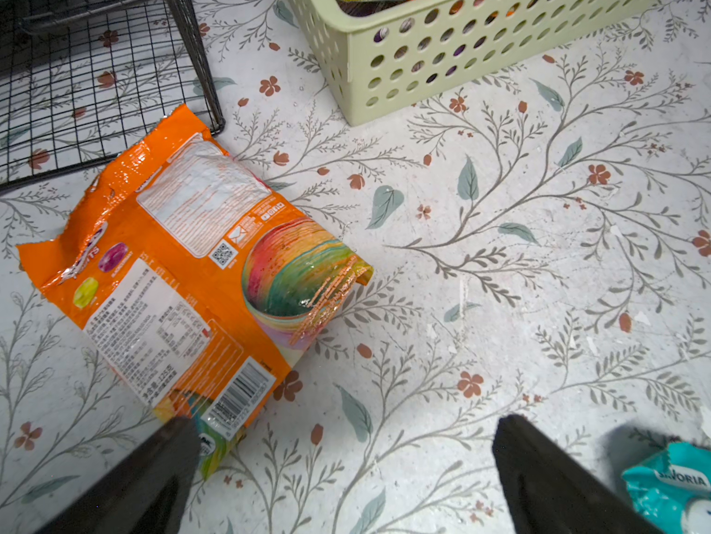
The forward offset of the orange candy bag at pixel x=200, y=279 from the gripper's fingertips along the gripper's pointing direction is 82 mm.
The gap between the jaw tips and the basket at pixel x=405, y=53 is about 183 mm.
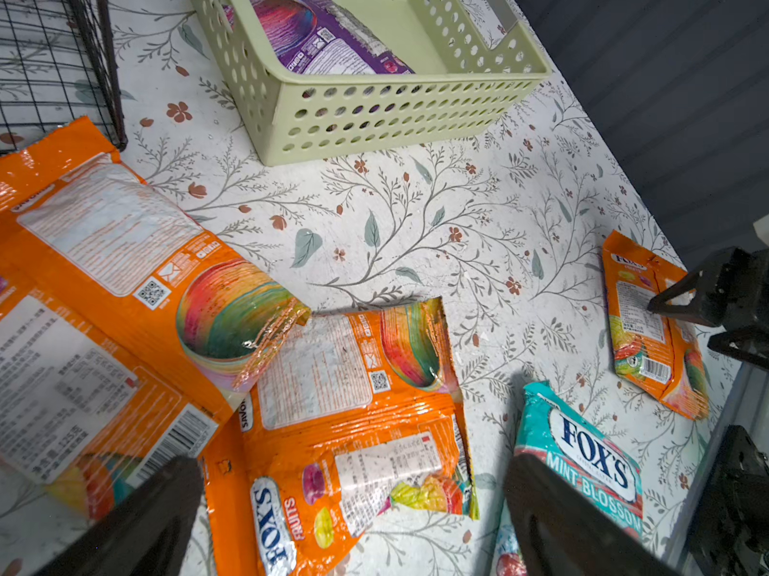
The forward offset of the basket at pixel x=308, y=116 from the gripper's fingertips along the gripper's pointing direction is 169 mm.
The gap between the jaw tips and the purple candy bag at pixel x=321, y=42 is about 286 mm.
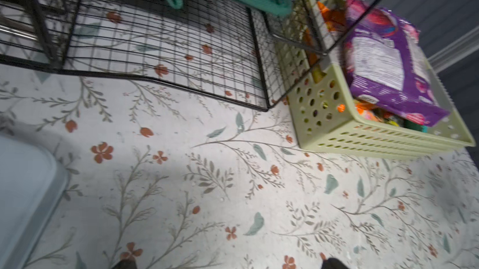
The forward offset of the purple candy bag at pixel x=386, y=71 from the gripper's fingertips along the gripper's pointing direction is 178 mm.
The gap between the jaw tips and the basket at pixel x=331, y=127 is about 184 mm.
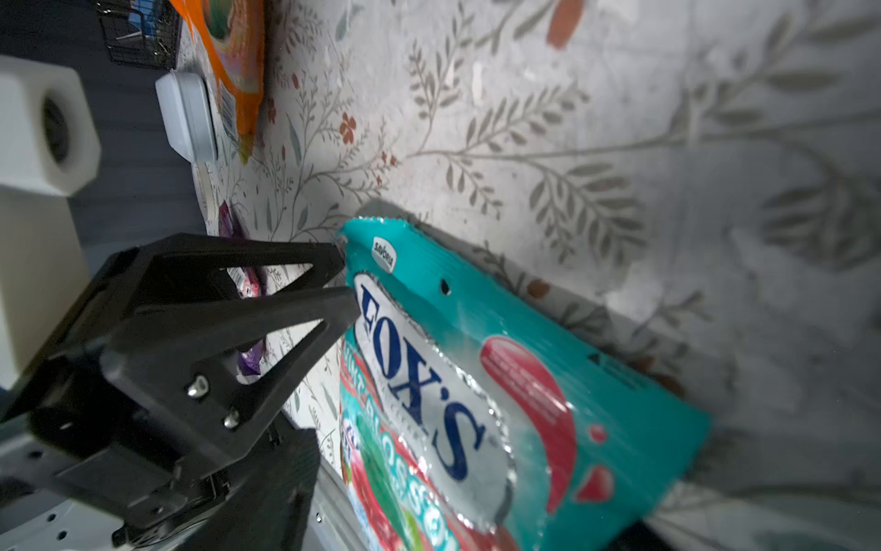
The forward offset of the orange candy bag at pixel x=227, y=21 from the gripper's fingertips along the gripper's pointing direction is 134 mm.
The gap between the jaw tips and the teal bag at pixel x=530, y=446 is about 33 mm.
